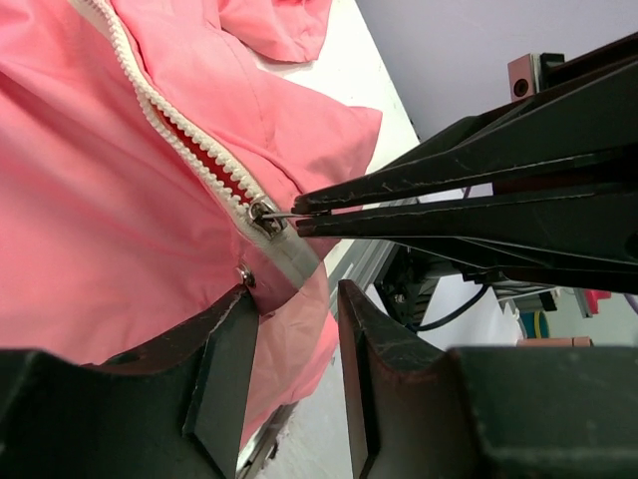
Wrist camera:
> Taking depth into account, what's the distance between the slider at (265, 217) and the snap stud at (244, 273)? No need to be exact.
2 centimeters.
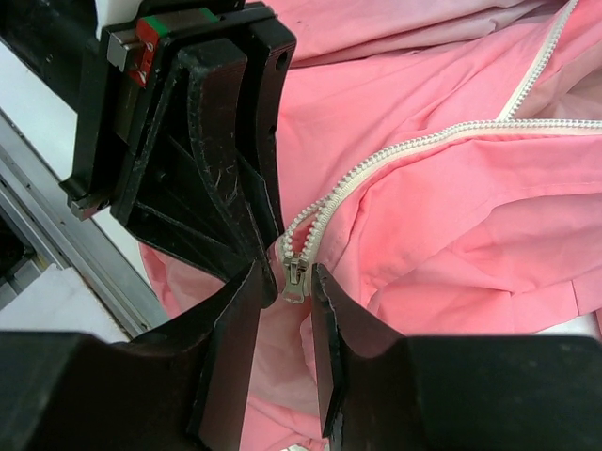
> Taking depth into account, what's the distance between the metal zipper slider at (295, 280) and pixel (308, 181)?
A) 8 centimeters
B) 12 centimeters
B) 12 centimeters
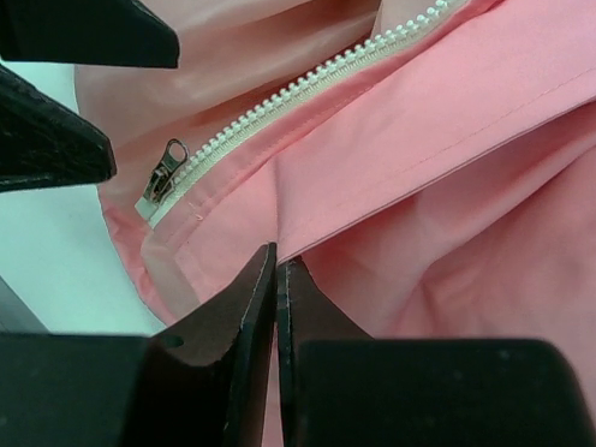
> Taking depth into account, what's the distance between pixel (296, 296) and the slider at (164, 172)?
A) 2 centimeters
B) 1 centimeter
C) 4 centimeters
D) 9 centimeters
D) 9 centimeters
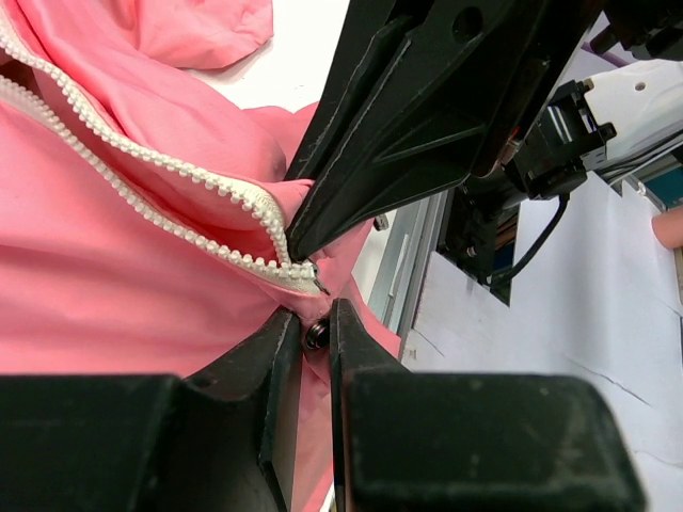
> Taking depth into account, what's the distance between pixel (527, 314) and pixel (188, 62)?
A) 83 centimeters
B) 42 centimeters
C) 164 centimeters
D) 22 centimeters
B) 42 centimeters
